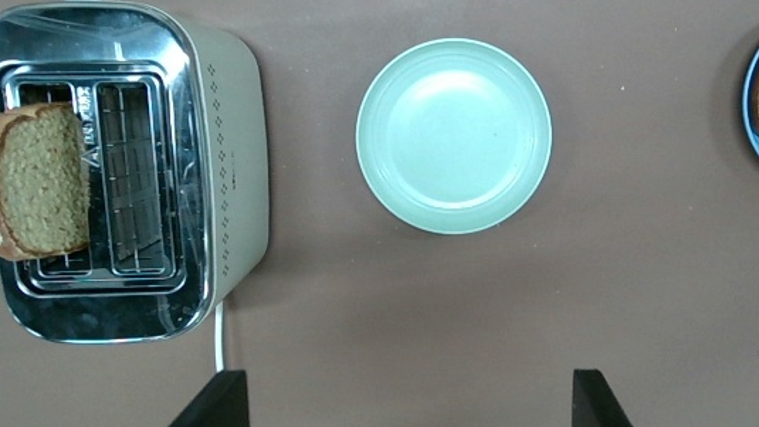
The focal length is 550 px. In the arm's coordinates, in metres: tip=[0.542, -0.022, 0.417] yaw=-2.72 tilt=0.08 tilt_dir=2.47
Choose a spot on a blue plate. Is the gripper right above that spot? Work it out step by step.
Blue plate: pixel (453, 138)
Where the gripper would land: (421, 168)
Error right in the image ≈ 0.034 m
Error up in the image ≈ 0.031 m
Image right, in the arm's axes = (cos(yaw), sin(yaw)) = (cos(-2.72), sin(-2.72)) = (-0.912, -0.409)
Image up, in the arm's axes = (-sin(yaw), cos(yaw)) = (0.409, -0.912)
Move = error right * image right + error up * image up = 0.034 * (-0.912, -0.409) + 0.031 * (0.409, -0.912) = (-0.018, -0.042) m
New position = tip + move = (0.542, -0.022) + (-0.018, -0.042) = (0.524, -0.064) m
Length of the move = sqrt((-0.018)^2 + (-0.042)^2) = 0.046 m
Lined up (within 0.02 m)? 0.046 >= 0.02, so no
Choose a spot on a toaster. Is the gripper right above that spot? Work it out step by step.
Toaster: pixel (163, 90)
Where the gripper would land: (421, 168)
Error right in the image ≈ -0.180 m
Error up in the image ≈ 0.087 m
Image right, in the arm's axes = (cos(yaw), sin(yaw)) = (cos(-2.72), sin(-2.72)) = (-0.912, -0.409)
Image up, in the arm's axes = (-sin(yaw), cos(yaw)) = (0.409, -0.912)
Move = error right * image right + error up * image up = -0.180 * (-0.912, -0.409) + 0.087 * (0.409, -0.912) = (0.200, -0.006) m
New position = tip + move = (0.542, -0.022) + (0.200, -0.006) = (0.742, -0.028) m
Length of the move = sqrt(0.200^2 + (-0.006)^2) = 0.200 m
Lined up (within 0.02 m)? 0.200 >= 0.02, so no
